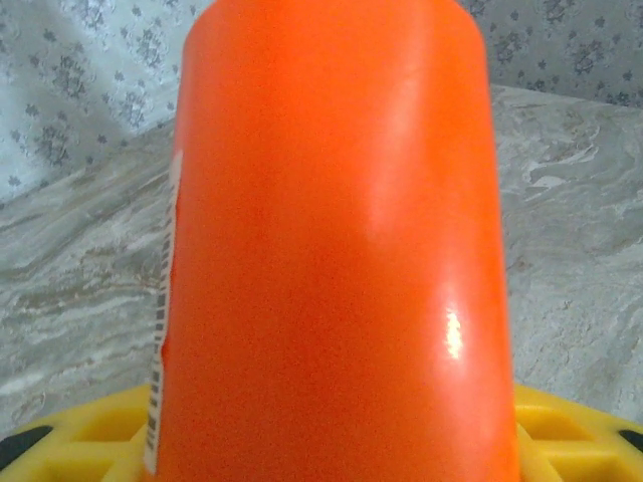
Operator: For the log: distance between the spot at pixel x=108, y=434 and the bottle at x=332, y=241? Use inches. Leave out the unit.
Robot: 2.1
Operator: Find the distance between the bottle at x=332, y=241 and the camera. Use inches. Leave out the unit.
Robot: 1.9
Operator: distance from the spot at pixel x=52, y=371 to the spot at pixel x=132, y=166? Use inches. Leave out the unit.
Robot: 11.5
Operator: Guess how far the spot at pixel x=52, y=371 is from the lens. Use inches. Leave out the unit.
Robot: 11.4
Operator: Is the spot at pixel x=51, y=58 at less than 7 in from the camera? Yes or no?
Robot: no
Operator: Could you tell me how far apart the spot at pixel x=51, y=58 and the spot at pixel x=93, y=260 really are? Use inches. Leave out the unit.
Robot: 10.5
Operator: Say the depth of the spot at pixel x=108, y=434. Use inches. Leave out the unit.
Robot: 2.6
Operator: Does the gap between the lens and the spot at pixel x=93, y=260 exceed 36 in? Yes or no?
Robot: no
